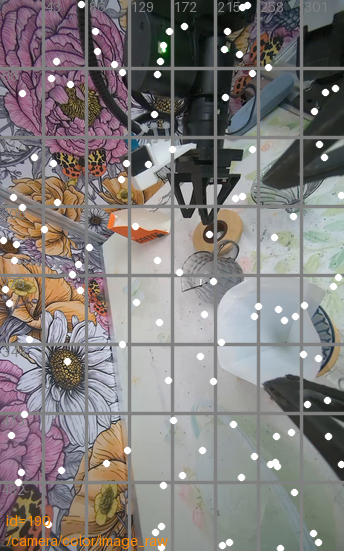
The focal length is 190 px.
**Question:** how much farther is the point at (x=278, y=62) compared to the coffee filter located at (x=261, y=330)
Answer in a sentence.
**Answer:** Relative to the coffee filter located at (x=261, y=330), the point at (x=278, y=62) is further back by 0.312 meters.

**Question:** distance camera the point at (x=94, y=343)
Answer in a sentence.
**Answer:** Seen from the camera, the point at (x=94, y=343) lies at a depth of 0.608 meters.

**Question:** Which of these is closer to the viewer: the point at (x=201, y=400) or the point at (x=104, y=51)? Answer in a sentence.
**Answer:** For the point at (x=201, y=400) versus the point at (x=104, y=51), closer to the camera is the point at (x=201, y=400).

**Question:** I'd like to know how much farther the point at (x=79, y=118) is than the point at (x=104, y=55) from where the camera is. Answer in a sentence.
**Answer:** The extra depth of the point at (x=79, y=118) over the point at (x=104, y=55) is 0.080 meters.

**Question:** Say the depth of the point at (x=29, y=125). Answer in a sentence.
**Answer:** The distance from the camera to the point at (x=29, y=125) is 0.550 meters.

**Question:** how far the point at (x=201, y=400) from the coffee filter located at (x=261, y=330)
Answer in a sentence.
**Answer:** The point at (x=201, y=400) and the coffee filter located at (x=261, y=330) sit about 0.247 meters from each other.

